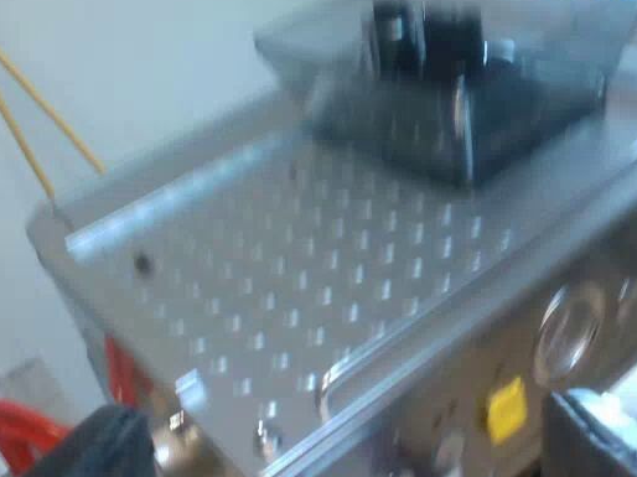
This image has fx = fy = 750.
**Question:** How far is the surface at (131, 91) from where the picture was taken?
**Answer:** 0.734 meters.

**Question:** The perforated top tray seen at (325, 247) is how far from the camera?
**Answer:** 0.337 meters.

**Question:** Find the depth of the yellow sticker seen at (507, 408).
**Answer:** 0.303 meters.

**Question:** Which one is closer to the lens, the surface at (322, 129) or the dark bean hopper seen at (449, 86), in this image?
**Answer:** The dark bean hopper seen at (449, 86).

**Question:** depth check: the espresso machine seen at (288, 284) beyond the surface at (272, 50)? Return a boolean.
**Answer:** False

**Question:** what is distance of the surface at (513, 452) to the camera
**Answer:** 0.320 meters.

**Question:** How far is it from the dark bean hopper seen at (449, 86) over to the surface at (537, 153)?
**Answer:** 0.059 meters.

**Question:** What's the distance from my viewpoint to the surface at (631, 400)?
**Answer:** 0.610 meters.

